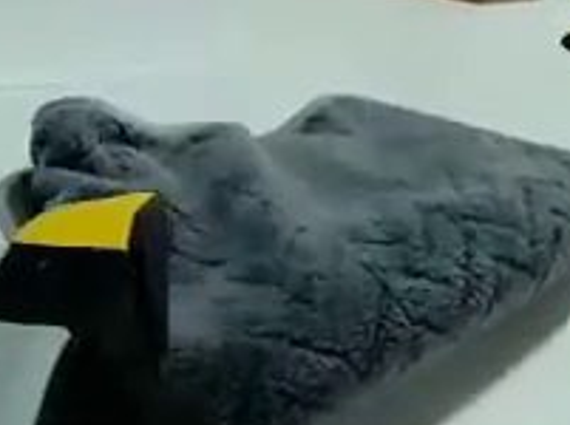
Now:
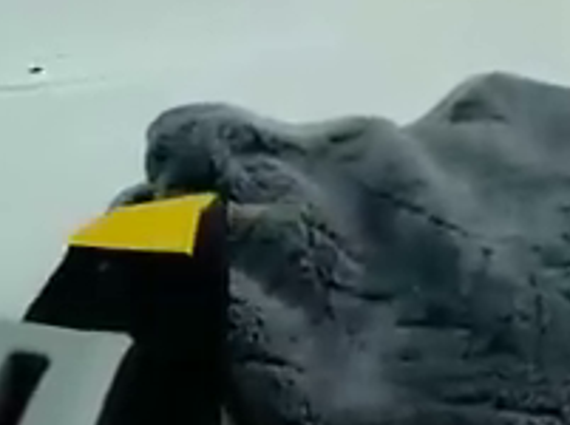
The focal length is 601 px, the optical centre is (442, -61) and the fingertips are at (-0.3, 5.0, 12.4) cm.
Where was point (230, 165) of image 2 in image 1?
[96, 149]
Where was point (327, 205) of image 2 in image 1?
[179, 189]
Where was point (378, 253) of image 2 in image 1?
[219, 229]
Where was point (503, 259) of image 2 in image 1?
[313, 235]
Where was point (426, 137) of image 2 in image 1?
[273, 143]
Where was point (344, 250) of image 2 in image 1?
[186, 223]
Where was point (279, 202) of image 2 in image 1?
[136, 182]
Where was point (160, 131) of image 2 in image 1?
[43, 118]
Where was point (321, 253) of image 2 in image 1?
[167, 224]
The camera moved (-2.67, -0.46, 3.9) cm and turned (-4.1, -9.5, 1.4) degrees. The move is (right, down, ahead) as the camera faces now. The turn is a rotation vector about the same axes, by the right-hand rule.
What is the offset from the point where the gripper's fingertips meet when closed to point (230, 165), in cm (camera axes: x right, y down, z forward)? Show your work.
Match in image 1: (96, 149)
Lens distortion: too large to triangulate
Depth: about 17.3 cm
Right of the camera: about -6.7 cm
Down from the camera: about 7.2 cm
Offset = (right, down, depth) - fingertips = (-6.7, 7.2, 17.3) - (-0.3, 5.0, 12.4) = (-6.4, 2.2, 4.9) cm
Between the fingers? no
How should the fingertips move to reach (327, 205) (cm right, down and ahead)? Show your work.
Match in image 1: (179, 189)
Lens distortion: too large to triangulate
Depth: about 17.5 cm
Right of the camera: about -3.6 cm
Down from the camera: about 8.4 cm
Offset = (right, down, depth) - fingertips = (-3.6, 8.4, 17.5) - (-0.3, 5.0, 12.4) = (-3.3, 3.4, 5.1) cm
Between the fingers? no
